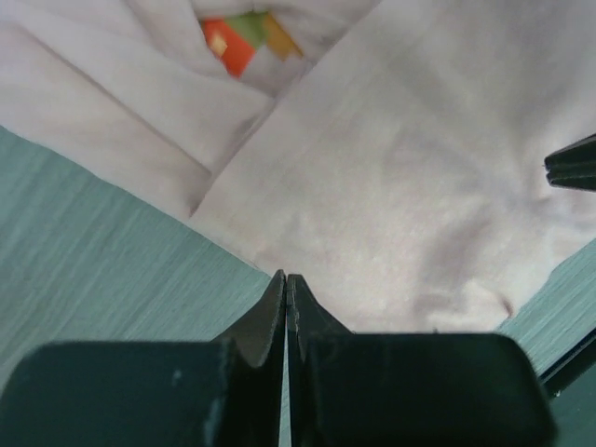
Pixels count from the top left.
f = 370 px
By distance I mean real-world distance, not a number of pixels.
The vector from the spot at (283, 401) to the spot at (182, 105) has a length of 14 cm.
How much farther the spot at (374, 331) is than the spot at (182, 105) from the camera: 4 cm.
The range from the camera to the spot at (311, 121) is 18 cm.
Checking the spot at (283, 401) against the spot at (257, 257), the one with less depth is the spot at (283, 401).
The depth of the spot at (68, 25) is 16 cm.
